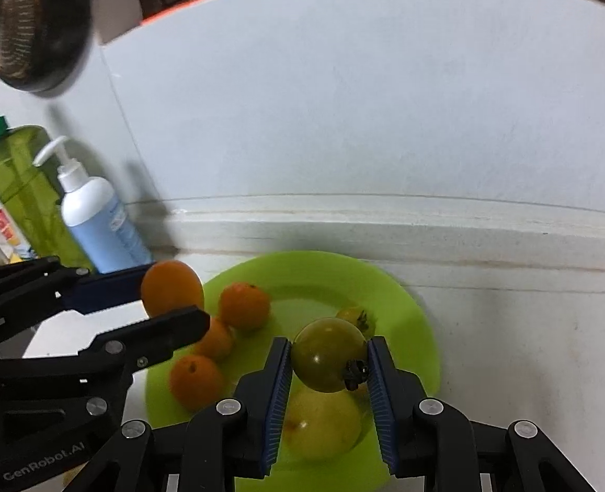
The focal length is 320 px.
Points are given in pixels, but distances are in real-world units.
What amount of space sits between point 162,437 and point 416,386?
0.07m

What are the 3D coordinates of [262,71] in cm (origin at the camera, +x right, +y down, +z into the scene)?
(-3.2, -13.0, 21.6)

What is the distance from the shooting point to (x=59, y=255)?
10.72 inches

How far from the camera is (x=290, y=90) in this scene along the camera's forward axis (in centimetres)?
22.2

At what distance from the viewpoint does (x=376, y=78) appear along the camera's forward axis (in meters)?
0.20

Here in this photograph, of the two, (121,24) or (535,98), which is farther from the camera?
(121,24)

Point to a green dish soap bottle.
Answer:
[28,192]

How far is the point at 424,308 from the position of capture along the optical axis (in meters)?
0.25

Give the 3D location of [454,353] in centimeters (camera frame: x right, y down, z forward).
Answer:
(11.2, 8.0, 21.2)

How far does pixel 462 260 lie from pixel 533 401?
144 mm

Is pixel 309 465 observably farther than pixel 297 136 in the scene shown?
No

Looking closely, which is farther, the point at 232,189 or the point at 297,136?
the point at 232,189

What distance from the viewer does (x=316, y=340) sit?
10.8cm

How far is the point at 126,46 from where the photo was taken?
0.21 metres

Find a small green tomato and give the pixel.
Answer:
(356, 318)

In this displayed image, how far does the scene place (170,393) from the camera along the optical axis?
214mm

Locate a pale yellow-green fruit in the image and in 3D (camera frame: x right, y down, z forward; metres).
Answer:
(323, 425), at (0.010, 0.094, 0.151)

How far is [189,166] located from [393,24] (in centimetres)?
22.1

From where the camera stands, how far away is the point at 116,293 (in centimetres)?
14.2

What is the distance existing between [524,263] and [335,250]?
18.3 cm
